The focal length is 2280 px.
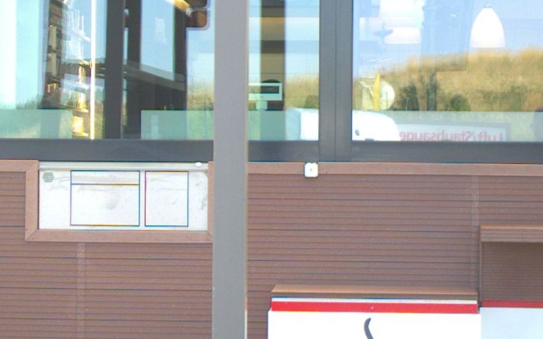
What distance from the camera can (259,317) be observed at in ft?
36.2

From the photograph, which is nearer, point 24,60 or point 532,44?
point 24,60

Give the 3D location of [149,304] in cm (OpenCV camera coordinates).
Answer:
(-61, 66, 1132)

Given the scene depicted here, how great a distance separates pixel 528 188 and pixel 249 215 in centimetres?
201

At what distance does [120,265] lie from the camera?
446 inches

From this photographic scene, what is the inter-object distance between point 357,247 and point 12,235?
1.72m

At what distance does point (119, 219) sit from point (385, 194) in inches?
52.4

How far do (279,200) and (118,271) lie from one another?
0.89 meters

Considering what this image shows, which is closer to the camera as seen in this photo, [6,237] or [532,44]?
[6,237]

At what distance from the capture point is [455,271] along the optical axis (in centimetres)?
1121

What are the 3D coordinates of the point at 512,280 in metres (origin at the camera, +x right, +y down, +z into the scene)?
(1.17, 0.54, 11.12)

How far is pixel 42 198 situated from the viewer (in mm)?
11339

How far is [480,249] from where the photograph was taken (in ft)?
36.7

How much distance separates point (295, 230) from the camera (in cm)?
1125

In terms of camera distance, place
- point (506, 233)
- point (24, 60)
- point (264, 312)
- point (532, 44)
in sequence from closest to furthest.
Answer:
point (264, 312) < point (506, 233) < point (24, 60) < point (532, 44)

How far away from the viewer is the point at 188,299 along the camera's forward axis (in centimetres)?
1128

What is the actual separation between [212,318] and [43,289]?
0.85 m

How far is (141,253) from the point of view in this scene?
37.0 ft

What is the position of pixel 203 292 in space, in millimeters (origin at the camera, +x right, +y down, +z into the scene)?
(-340, 603, 11280)

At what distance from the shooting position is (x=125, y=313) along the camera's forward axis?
37.0 feet

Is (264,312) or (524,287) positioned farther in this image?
(524,287)

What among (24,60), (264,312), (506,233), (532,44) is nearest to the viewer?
(264,312)

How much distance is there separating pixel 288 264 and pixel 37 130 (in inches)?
57.0
